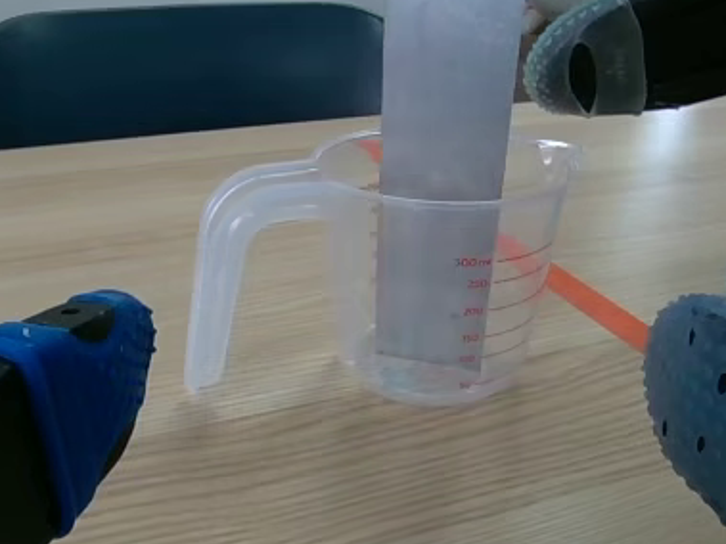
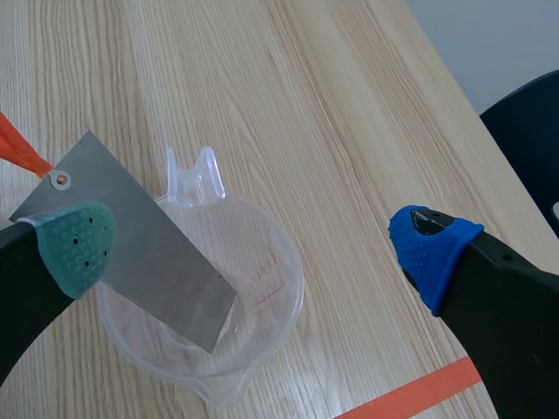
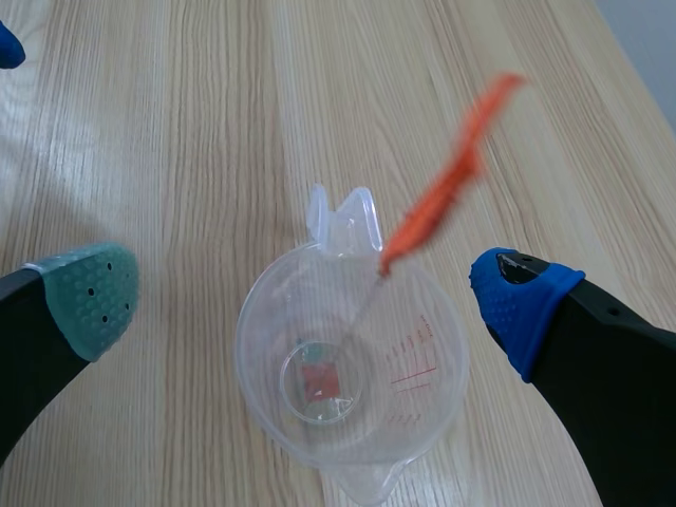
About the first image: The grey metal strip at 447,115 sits 24.1cm from the camera.
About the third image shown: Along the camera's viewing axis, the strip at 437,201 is 31.0cm out.
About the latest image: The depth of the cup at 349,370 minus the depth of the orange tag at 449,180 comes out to -7.8cm.
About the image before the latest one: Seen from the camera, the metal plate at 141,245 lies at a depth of 15.9cm.
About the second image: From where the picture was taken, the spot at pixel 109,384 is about 20.0cm away.
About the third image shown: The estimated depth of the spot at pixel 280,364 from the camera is 23.6cm.
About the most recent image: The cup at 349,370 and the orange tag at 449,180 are 16.7cm apart.
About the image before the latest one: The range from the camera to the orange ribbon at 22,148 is 11.1cm.
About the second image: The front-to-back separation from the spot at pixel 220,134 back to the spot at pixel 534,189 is 20.3cm.
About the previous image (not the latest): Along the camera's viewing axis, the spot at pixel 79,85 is 28.3cm out.
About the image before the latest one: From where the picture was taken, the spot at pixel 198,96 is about 31.4cm away.
